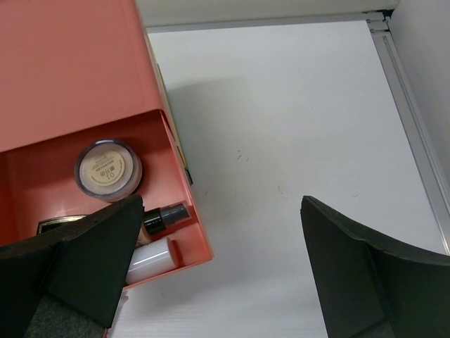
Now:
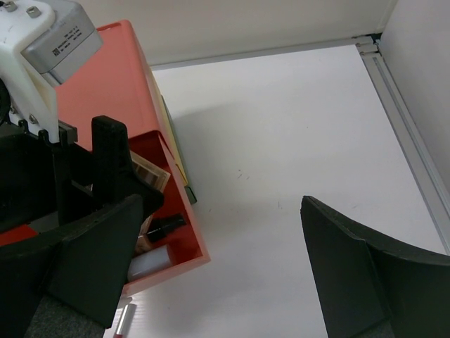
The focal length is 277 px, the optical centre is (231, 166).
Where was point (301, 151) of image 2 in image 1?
[305, 133]
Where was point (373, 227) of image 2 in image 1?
[374, 216]
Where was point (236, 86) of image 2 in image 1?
[237, 58]
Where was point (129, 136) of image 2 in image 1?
[129, 114]
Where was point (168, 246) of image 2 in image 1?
[169, 241]
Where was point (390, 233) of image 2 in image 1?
[391, 223]
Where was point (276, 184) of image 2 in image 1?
[278, 168]
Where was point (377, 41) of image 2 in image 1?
[387, 18]
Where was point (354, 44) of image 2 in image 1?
[364, 20]
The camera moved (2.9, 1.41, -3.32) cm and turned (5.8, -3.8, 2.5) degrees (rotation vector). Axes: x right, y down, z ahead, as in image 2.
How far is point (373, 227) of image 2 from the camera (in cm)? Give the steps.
Match in image 1: (374, 216)
Lens distortion: small
Without the rotation = (374, 216) rotated by (-5.8, 3.8, -2.5) degrees = (405, 241)
Shift in x = 405 - 373 = 32 px
Pixels from centre = 405 - 231 = 174 px
Depth = (focal length * move right - pixels from centre * move ahead) / shift = (277 * 2.9 - 174 * (-3.32)) / 32 = (803.3 - (-577.68)) / 32 = 1380.98 / 32 = 43.2 cm
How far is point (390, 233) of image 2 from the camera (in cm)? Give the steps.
Match in image 1: (391, 223)
Lens distortion: small
Without the rotation = (391, 223) rotated by (-5.8, 3.8, -2.5) degrees = (424, 248)
Shift in x = 424 - 390 = 34 px
Pixels from centre = 424 - 231 = 193 px
Depth = (focal length * move right - pixels from centre * move ahead) / shift = (277 * 2.9 - 193 * (-3.32)) / 34 = (803.3 - (-640.76)) / 34 = 1444.06 / 34 = 42.5 cm
